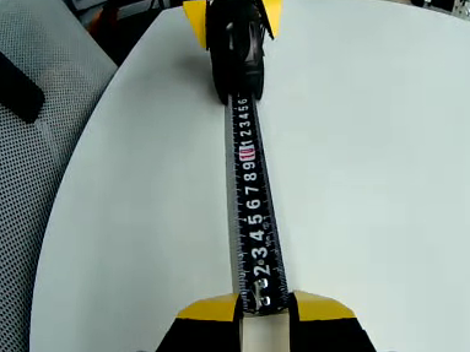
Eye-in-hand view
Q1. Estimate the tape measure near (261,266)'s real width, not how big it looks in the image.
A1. 2.2 cm, roughly.

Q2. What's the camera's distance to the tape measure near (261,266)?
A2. 12.6 cm.

